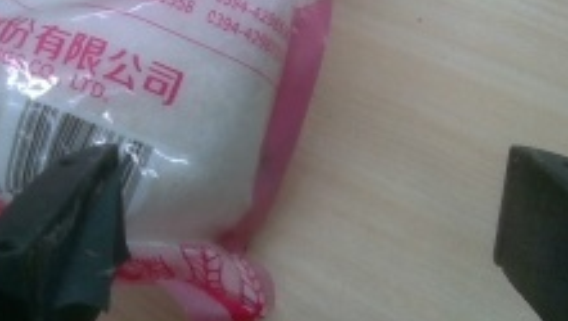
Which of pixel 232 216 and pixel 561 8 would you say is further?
pixel 561 8

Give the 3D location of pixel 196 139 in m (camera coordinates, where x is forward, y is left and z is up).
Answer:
(0.120, 0.019, 0.005)

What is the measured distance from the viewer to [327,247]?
15.3cm

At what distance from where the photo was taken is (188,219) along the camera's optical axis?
0.12m

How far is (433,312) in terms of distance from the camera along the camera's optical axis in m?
0.14

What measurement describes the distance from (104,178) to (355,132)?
0.329 ft

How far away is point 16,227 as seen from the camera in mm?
67

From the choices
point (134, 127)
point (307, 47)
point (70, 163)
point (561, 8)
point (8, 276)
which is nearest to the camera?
point (8, 276)

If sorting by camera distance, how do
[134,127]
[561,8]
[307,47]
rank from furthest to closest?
[561,8]
[307,47]
[134,127]

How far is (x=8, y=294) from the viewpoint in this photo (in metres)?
0.06

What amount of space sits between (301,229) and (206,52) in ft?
0.19

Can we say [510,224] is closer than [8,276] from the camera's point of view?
No

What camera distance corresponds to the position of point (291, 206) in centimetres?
15.9

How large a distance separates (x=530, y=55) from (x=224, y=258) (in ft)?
0.42

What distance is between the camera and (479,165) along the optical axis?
16.7 centimetres

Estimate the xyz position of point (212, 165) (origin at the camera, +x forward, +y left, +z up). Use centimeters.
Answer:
(12.2, 1.6, -0.1)

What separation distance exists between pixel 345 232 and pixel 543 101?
0.260 ft

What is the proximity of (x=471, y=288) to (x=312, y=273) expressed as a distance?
0.04 m

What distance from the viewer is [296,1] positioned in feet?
0.44

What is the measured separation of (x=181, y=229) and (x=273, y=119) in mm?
42

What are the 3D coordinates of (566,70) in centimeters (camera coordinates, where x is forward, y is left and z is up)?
(18.6, -9.2, 3.0)

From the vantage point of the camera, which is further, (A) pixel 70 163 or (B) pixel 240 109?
(B) pixel 240 109

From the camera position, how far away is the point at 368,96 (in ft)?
0.59
